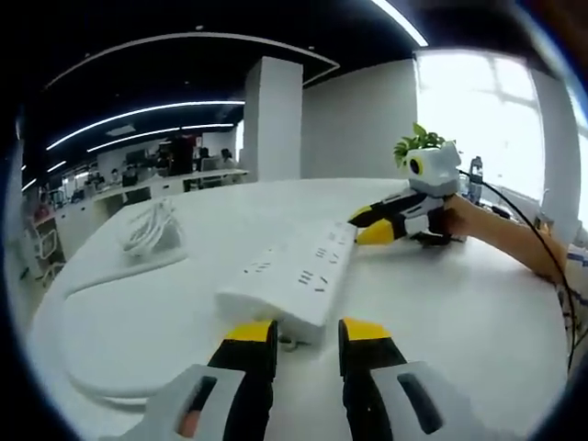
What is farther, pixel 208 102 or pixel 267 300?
pixel 208 102

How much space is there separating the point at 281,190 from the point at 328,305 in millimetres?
662

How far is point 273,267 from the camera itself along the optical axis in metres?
0.16

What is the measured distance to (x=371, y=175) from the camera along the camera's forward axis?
2.62m

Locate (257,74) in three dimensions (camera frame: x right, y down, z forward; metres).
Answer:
(-0.666, -2.285, 2.077)

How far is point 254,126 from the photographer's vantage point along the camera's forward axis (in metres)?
2.38

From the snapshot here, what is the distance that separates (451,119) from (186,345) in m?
2.67

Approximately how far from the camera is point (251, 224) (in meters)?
0.36

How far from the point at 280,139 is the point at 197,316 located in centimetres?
277.9

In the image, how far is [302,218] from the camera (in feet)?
1.33

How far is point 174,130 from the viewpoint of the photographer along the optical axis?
3.63m

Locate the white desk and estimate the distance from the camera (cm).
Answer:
(459, 313), 13.2 cm

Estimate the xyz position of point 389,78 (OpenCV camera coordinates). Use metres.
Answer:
(1.185, -2.139, 1.873)

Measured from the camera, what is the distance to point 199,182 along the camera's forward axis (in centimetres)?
289.6

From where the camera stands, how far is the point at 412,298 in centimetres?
16.6

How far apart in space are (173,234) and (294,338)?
0.25 metres

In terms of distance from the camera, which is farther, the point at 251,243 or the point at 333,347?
the point at 251,243

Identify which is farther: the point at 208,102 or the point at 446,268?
the point at 208,102
